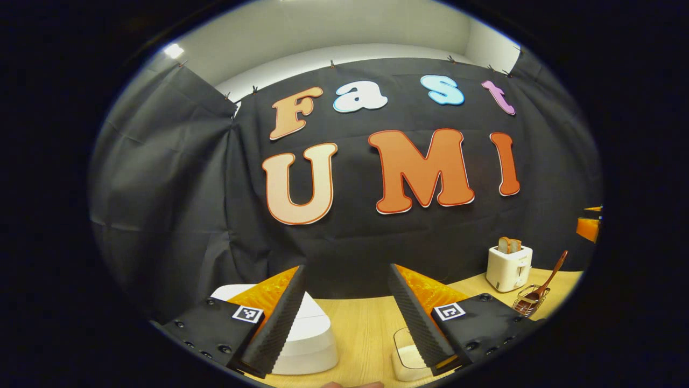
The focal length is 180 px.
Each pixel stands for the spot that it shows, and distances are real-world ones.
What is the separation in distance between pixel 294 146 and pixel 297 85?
27.7 centimetres

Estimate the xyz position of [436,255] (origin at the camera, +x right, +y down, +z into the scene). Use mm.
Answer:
(167, 123, 261)

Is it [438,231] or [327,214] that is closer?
[438,231]

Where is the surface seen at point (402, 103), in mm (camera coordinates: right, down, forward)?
(133, -235, 321)

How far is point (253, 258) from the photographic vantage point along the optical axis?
16.51 inches

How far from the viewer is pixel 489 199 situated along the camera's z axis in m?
0.238

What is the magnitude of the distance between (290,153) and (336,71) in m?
0.344

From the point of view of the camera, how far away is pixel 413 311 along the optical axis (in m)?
0.074

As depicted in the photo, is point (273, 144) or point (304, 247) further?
point (273, 144)

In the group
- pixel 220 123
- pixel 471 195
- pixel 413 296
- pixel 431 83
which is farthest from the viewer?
pixel 220 123

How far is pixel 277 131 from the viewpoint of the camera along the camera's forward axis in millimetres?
414

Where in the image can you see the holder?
(525,306)

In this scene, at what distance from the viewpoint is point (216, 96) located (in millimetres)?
534

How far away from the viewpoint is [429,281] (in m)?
0.101

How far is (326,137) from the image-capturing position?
0.361 meters

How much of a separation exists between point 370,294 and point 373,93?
0.512m

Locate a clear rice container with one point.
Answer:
(403,355)

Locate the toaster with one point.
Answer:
[509,266]

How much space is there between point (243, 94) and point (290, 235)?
2.519ft

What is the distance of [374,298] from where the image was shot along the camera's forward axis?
0.977 feet
